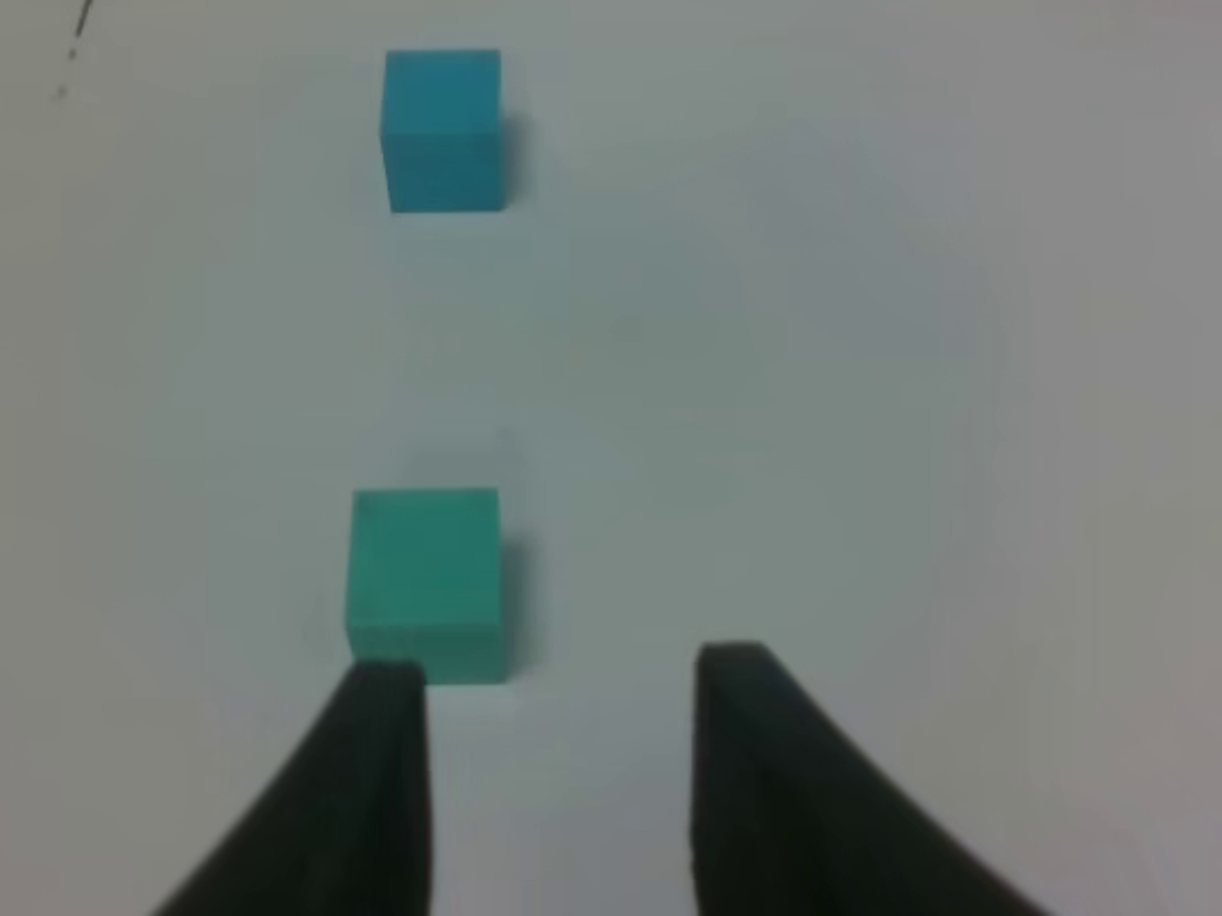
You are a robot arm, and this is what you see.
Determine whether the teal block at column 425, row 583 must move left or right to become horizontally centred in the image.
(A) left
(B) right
B

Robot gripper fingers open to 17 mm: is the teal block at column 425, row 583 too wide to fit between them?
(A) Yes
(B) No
A

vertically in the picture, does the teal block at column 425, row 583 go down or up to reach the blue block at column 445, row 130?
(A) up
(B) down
A

